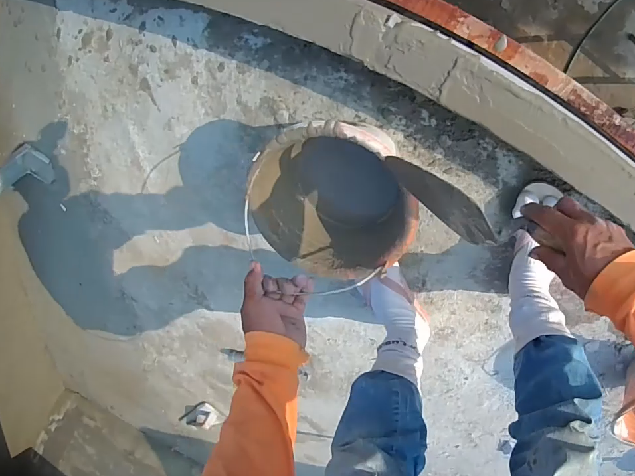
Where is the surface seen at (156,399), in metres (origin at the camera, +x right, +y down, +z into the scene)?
(-0.794, 0.699, 1.706)

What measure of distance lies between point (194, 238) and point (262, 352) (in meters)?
0.610

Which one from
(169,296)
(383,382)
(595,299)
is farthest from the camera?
(169,296)

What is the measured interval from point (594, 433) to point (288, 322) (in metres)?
0.387

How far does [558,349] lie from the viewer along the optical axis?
46.6 cm

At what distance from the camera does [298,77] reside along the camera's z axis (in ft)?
2.149

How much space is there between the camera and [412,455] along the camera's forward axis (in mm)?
511

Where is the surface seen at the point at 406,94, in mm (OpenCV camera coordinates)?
(127, -228, 606)

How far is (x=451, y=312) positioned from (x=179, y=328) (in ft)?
2.790

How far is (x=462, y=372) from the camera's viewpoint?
0.918 m

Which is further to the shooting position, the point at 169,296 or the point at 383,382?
the point at 169,296

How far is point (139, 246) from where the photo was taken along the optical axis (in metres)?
1.055

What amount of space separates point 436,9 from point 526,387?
1.758 feet

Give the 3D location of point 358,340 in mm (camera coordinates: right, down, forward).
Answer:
(97, 247, 963)

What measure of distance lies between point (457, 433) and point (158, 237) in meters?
1.029

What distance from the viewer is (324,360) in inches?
42.07

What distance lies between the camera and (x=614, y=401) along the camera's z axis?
0.795 m

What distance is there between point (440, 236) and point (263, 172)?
1.142 ft

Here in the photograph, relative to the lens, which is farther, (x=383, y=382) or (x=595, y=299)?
(x=383, y=382)

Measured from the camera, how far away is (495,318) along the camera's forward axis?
0.787m

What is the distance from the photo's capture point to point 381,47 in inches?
18.79

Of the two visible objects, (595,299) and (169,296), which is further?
(169,296)

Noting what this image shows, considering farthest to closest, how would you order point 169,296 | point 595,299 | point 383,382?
point 169,296
point 383,382
point 595,299
